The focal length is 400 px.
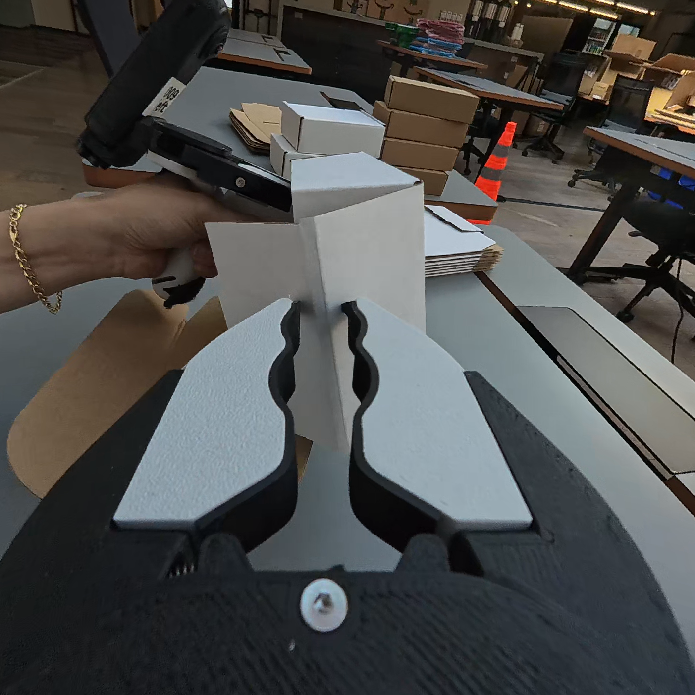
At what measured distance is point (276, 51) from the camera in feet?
9.308

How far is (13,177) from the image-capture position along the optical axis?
2.121 m

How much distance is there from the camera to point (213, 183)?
236 millimetres

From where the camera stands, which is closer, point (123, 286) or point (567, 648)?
point (567, 648)

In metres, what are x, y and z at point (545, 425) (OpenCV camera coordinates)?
(0.186, 0.071, 0.398)

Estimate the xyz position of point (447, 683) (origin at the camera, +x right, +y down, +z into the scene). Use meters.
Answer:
(0.010, 0.036, 0.046)

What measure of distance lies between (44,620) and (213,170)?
0.235 m

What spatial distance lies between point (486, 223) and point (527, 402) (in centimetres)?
52.1

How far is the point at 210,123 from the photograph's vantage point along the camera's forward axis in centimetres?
86.5

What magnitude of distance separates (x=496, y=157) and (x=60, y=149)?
2.850 m

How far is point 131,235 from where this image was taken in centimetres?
23.9

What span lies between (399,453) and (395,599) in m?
0.027

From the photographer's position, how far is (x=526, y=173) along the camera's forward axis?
4329 mm

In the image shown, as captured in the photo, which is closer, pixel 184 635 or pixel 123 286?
pixel 184 635

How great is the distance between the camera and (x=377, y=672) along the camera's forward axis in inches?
1.84

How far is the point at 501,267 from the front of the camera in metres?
0.651

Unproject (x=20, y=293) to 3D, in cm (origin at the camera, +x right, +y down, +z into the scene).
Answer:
(-21.9, -3.8, 25.1)

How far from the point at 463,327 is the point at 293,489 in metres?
0.450

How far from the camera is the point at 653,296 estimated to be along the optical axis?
249.7 cm

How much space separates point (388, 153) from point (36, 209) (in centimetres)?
60.7
